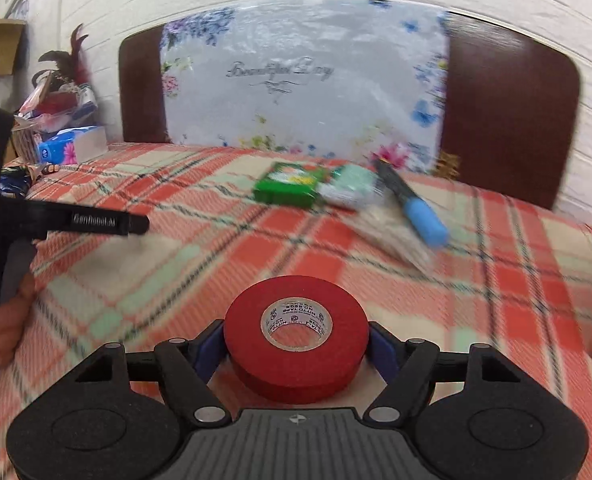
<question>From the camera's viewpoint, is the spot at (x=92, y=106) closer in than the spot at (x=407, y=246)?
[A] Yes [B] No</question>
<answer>[B]</answer>
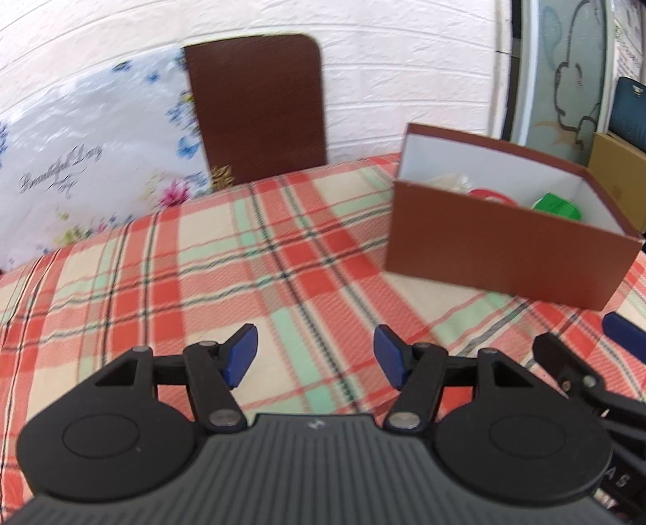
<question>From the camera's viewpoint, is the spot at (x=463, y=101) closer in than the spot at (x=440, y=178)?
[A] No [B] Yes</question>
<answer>[A]</answer>
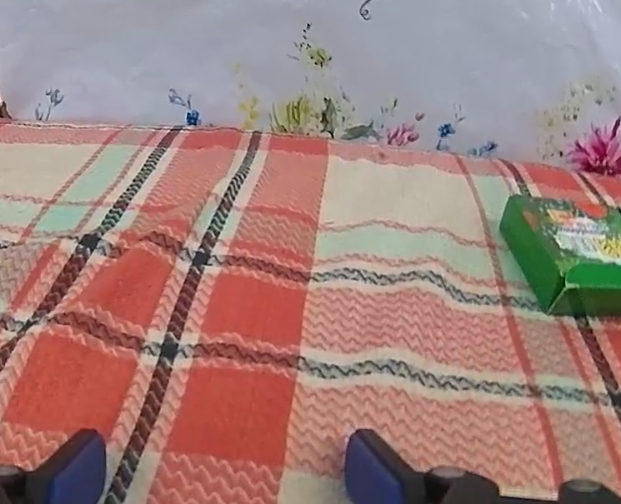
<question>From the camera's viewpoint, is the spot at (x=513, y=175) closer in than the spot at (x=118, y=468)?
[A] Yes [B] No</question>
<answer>[B]</answer>
